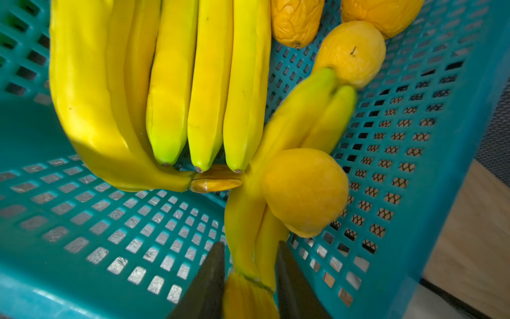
The round yellow fruit: left or right of the hand? Answer: Right
To aim straight at the round yellow fruit, how far up or down in the tool frame should the gripper travel in inches? Answer: 0.8 inches up
